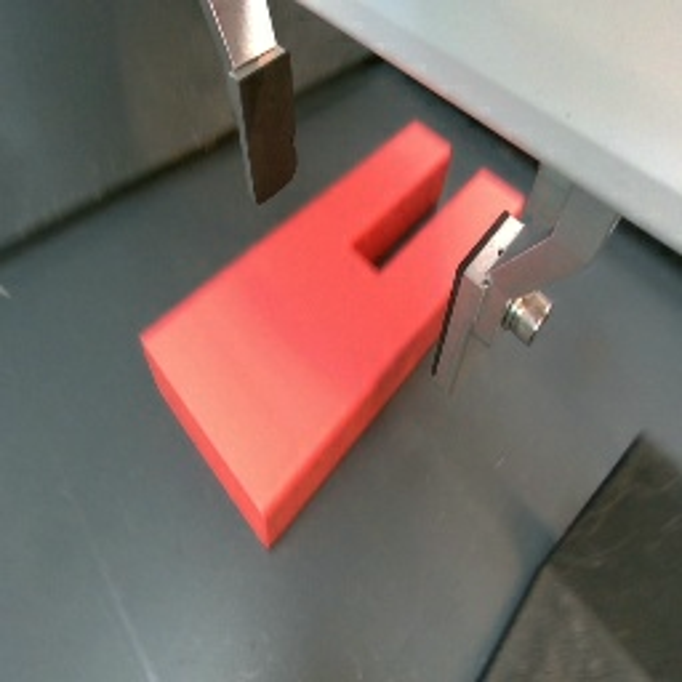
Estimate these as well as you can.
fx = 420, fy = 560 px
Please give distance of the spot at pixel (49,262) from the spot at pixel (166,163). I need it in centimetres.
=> 6.3
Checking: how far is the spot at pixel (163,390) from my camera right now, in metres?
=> 0.145
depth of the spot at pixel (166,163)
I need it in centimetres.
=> 20.6
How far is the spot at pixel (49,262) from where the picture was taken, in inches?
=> 7.1
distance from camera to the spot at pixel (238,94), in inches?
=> 5.6
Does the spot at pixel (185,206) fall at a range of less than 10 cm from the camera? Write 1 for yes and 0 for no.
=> 0
